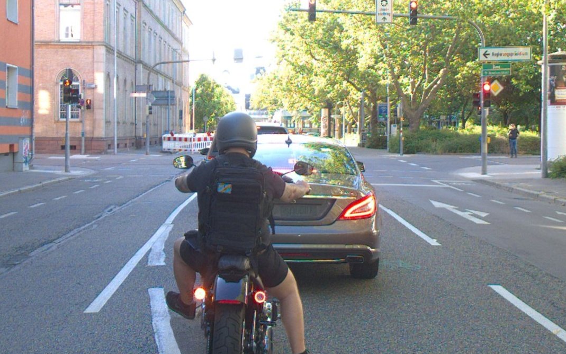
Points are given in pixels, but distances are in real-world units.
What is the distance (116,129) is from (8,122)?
66.5 feet

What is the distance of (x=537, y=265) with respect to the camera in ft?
32.8

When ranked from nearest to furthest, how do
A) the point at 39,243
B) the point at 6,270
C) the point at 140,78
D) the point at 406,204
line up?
the point at 6,270, the point at 39,243, the point at 406,204, the point at 140,78

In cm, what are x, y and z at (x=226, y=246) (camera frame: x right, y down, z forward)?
(-31, 37, 480)

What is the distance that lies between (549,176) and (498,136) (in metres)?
27.2

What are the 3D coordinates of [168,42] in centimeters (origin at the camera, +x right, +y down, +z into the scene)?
(-1049, -1181, 7797)

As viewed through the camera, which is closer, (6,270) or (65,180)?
(6,270)

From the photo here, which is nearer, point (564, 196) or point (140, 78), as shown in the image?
point (564, 196)

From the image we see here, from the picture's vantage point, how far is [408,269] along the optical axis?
31.6 feet

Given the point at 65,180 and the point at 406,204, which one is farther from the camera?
the point at 65,180

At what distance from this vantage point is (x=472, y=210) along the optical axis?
16771 millimetres

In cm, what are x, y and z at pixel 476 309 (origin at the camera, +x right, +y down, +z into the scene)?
(168, 109, 748)

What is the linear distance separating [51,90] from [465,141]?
24845mm

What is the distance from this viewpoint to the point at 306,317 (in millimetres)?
5381

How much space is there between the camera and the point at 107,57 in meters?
49.1

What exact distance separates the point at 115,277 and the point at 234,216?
4443 mm

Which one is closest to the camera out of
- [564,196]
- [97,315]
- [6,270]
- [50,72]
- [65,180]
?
[97,315]

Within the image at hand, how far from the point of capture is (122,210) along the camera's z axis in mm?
16530

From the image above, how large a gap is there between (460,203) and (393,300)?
11203 millimetres

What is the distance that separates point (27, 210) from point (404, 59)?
4408cm

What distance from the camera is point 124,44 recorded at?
55.9 m

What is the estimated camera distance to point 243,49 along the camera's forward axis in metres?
51.6

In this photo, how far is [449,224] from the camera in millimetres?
14260
